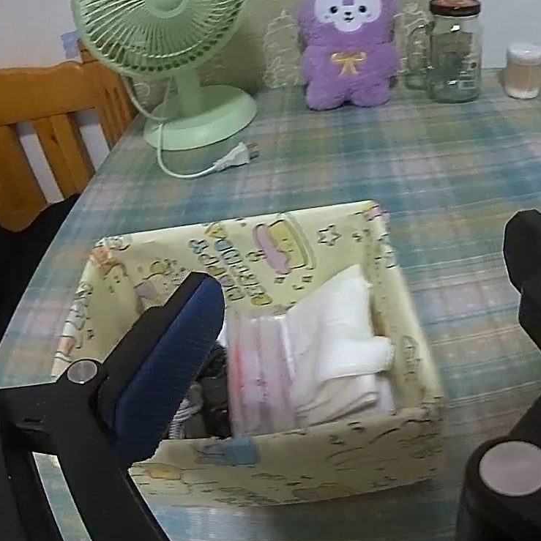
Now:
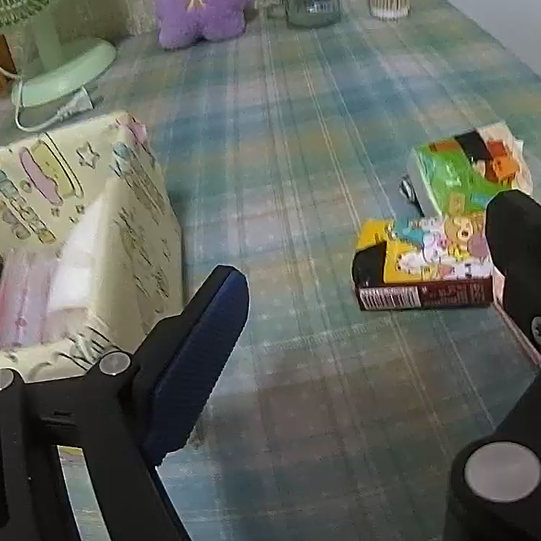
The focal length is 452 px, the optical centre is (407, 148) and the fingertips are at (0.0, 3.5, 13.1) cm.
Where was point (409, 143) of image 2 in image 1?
out of view
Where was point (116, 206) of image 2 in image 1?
[385, 291]
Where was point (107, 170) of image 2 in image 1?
[346, 249]
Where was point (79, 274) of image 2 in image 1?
[357, 347]
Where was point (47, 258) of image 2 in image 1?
[271, 321]
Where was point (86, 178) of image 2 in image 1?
[322, 254]
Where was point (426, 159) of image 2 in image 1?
out of view
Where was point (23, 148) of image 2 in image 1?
[259, 224]
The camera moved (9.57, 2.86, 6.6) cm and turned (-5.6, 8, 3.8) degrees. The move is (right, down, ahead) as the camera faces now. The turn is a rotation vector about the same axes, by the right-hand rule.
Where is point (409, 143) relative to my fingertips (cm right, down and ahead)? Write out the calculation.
In image 1: out of view, so can't triangulate
Estimated depth ≈ 36.0 cm
Right of the camera = (x - centre x) × depth / focal length = (409 - 407) × 36.0 / 452 = 0.2 cm
Down from the camera = (y - centre y) × depth / focal length = (143 - 148) × 36.0 / 452 = -0.4 cm
Offset = (right, down, depth) - fingertips = (0.2, -0.4, 36.0) - (0.0, 3.5, 13.1) = (0.2, -3.9, 22.9) cm
Would closing now pinch that exact spot? no
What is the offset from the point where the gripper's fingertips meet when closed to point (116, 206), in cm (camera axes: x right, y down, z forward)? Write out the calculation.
In image 1: (385, 291)
Lens distortion: too large to triangulate
Estimated depth ≈ 15.9 cm
Right of the camera ≈ -12.2 cm
Down from the camera ≈ 2.4 cm
Offset = (right, down, depth) - fingertips = (-12.2, 2.4, 15.9) - (0.0, 3.5, 13.1) = (-12.2, -1.1, 2.8) cm
Would closing now pinch that exact spot? no
